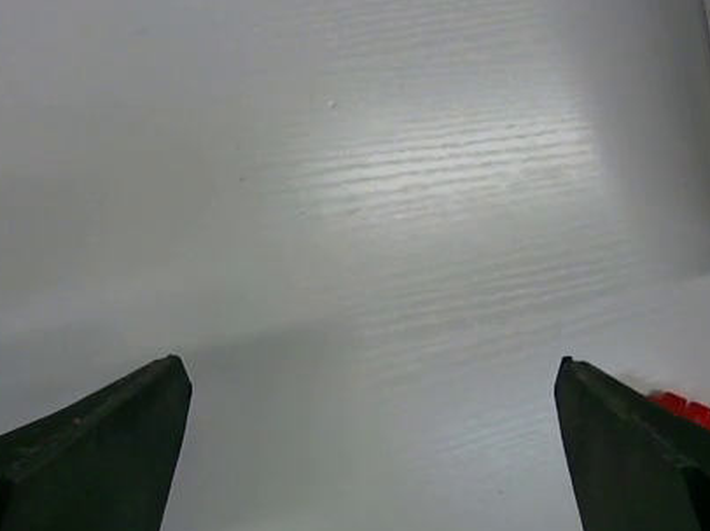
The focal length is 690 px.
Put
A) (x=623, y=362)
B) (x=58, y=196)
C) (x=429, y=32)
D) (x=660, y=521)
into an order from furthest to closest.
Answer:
(x=623, y=362)
(x=429, y=32)
(x=58, y=196)
(x=660, y=521)

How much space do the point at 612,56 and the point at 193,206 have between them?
17.4 cm

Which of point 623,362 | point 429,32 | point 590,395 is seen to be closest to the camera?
point 590,395

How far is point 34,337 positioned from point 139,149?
0.235 ft

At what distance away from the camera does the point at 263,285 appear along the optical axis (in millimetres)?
248

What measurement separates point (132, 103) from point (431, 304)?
127mm

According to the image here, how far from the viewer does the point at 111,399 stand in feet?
0.397

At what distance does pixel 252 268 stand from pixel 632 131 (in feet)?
0.532

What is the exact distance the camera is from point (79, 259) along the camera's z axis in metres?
0.234

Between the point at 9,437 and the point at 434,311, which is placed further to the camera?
the point at 434,311

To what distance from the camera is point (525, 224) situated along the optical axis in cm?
26.8

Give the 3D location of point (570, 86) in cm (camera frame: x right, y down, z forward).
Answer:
(8.5, -7.1, 26.7)

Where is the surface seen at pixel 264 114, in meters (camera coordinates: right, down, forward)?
(-0.031, -0.053, 0.243)

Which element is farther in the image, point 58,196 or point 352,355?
point 352,355

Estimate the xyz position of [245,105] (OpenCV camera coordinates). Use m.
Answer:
(-0.037, -0.055, 0.242)

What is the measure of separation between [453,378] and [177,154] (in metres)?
0.131

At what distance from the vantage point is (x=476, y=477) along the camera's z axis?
27.2 cm

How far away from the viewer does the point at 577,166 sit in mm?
271

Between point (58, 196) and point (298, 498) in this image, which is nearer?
point (58, 196)

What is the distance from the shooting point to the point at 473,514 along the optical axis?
27.3cm

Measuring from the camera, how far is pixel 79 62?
0.753 ft

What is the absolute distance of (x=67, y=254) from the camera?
0.233 metres

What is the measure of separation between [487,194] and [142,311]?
0.437ft
